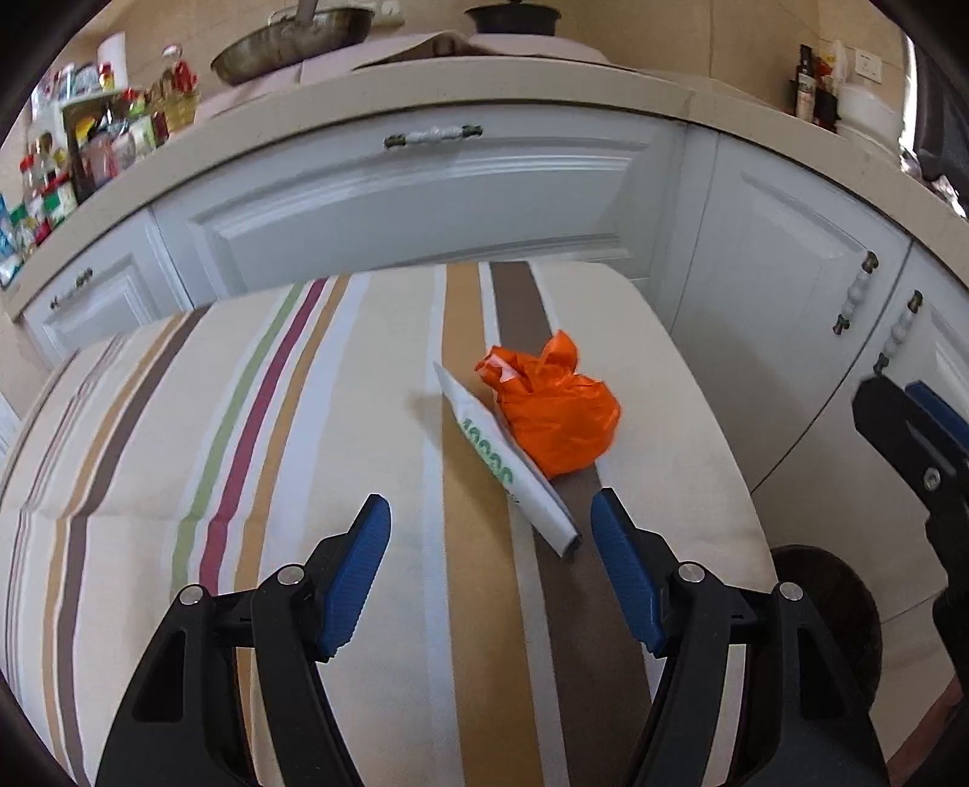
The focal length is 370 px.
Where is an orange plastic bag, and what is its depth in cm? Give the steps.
Pixel: (560, 413)
Edges: (510, 429), (583, 375)
Apparent span = sqrt((583 - 510)^2 + (429 - 375)^2) = 91 px
Real span ≈ 3.3 cm
Distance = focal length * real span / apparent span = 370 * 3.3 / 91 = 13.4 cm
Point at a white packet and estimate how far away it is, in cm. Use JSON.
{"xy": [499, 452], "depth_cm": 13.0}
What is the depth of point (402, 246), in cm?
46.7
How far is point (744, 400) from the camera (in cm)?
51.8
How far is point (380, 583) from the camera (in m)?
0.115
